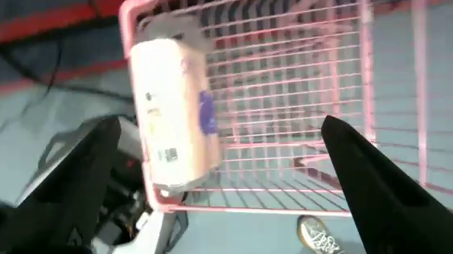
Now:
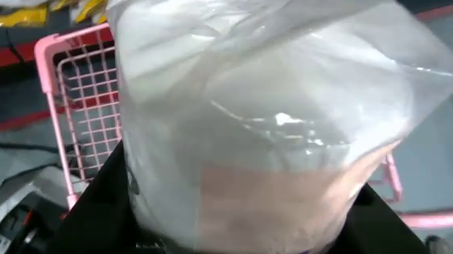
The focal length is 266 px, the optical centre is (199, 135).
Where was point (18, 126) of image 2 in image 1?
[93, 74]
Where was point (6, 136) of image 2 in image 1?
[83, 82]
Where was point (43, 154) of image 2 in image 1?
[113, 102]
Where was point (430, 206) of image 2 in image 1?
out of view
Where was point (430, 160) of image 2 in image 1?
out of view
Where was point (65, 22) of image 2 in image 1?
out of view
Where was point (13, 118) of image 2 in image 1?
[89, 66]
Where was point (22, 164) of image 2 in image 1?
[95, 109]
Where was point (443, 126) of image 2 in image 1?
out of view
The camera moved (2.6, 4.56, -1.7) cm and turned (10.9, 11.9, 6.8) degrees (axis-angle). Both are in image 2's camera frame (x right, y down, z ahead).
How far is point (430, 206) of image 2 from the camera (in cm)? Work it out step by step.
Match in image 1: out of view, so can't triangulate
Depth ≈ 120.6 cm
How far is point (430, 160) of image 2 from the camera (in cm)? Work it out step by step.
Match in image 1: out of view, so can't triangulate
Depth ≈ 121.9 cm
